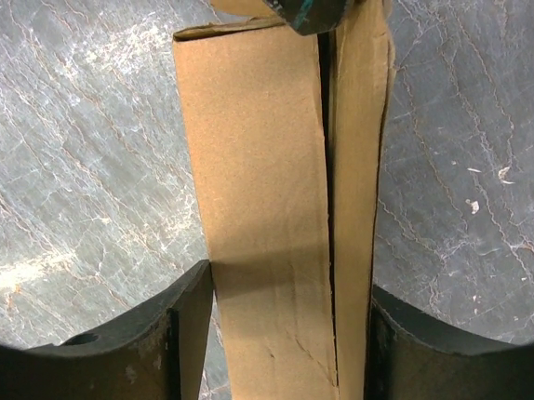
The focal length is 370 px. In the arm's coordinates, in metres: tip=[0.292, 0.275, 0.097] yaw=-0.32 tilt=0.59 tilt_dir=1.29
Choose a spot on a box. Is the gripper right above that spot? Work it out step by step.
Box: at (285, 107)
Going straight down, the gripper lands at: (272, 268)
Error right in the image ≈ 0.005 m
Error up in the image ≈ 0.063 m
Image right, in the arm's axes = (cos(yaw), sin(yaw)) = (cos(-0.32), sin(-0.32)) = (0.949, -0.315)
Image up, in the arm's axes = (-sin(yaw), cos(yaw)) = (0.315, 0.949)
Move = error right * image right + error up * image up = 0.005 * (0.949, -0.315) + 0.063 * (0.315, 0.949) = (0.025, 0.058) m
Goal = tip + move = (0.292, 0.275) + (0.025, 0.058) = (0.317, 0.333) m
Length of the move = sqrt(0.025^2 + 0.058^2) = 0.063 m
Lined up (within 0.02 m)? 0.063 >= 0.02, so no
